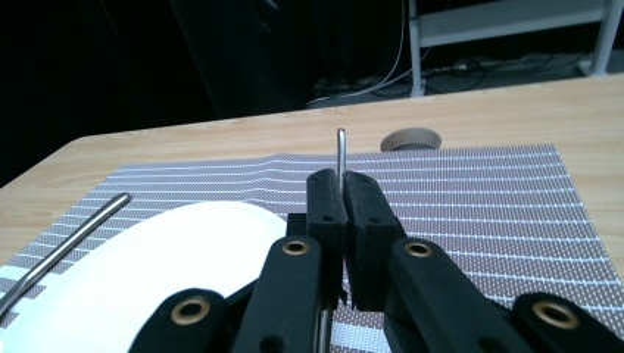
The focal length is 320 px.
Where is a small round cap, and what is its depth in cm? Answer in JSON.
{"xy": [412, 140], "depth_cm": 27.3}
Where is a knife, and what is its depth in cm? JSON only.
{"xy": [75, 237], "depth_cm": 28.7}
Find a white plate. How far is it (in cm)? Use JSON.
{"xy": [149, 265], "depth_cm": 23.0}
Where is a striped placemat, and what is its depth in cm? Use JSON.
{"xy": [473, 199], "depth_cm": 20.5}
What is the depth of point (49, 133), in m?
1.117
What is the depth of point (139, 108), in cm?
133.3
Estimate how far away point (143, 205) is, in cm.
30.8
